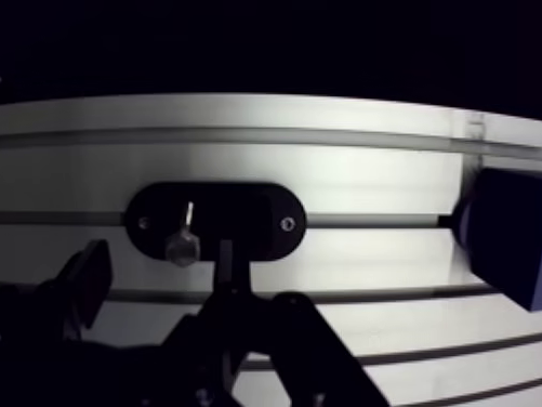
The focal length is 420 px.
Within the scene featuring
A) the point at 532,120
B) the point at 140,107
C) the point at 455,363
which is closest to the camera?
the point at 140,107

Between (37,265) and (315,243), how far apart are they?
0.180 m

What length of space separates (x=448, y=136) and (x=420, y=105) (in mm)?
28

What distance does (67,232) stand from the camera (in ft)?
0.776

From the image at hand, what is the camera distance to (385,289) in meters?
0.262

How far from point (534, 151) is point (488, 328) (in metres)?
0.137

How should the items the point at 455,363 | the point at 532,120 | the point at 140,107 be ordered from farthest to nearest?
the point at 455,363, the point at 532,120, the point at 140,107

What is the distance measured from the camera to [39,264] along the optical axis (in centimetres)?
23.8

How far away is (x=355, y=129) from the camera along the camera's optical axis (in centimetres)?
24.0

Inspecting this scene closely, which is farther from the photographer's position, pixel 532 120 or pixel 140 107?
pixel 532 120

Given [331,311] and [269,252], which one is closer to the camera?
[269,252]

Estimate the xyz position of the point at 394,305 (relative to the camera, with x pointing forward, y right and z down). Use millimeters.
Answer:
(265, 84, 68)

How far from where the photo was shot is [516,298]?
211 millimetres

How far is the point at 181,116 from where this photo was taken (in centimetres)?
23.0

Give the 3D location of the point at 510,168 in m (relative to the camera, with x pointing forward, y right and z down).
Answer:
(0.254, 0.167, -0.025)

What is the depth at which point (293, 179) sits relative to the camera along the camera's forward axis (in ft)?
0.797

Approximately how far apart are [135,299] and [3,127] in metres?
0.142

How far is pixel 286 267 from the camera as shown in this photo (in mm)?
252

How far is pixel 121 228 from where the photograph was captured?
0.790ft

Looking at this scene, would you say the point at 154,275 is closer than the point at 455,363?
Yes

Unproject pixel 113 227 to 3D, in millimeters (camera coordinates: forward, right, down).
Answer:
(240, -96, 15)
